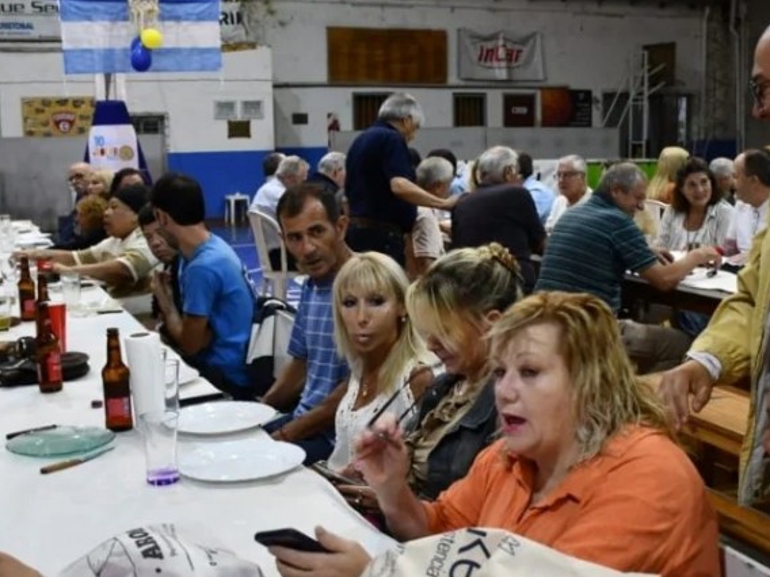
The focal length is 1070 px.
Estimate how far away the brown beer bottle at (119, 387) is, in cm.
276.2
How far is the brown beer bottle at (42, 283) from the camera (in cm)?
425.8
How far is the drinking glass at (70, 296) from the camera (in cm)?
490.2
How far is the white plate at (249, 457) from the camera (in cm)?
246.5
